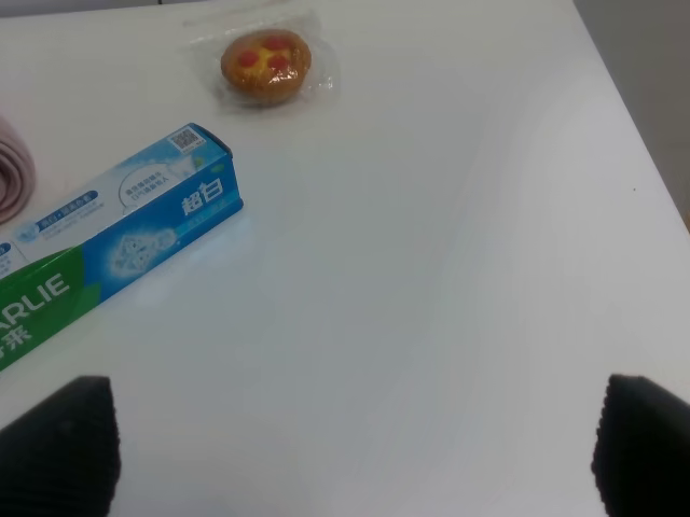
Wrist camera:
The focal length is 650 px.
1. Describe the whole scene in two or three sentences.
A mostly empty white tabletop holds a blue and green box on the left and a round golden-brown item with red spots in a clear plastic wrapper near the top. Part of a pinkish, ridged, rounded object shows at the left edge. Two black gripper fingers reach in from the lower corners.
2. Q: distance between the tart located at (x=266, y=65) and the toothpaste box located at (x=109, y=231)? Roughly is fine. Tell me briefly.
Around 20 cm.
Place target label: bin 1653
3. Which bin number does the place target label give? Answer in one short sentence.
The label gives bin 1653.
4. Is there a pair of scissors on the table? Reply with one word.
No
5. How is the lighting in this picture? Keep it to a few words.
Soft, even and fairly bright
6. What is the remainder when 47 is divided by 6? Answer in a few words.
The remainder is 5
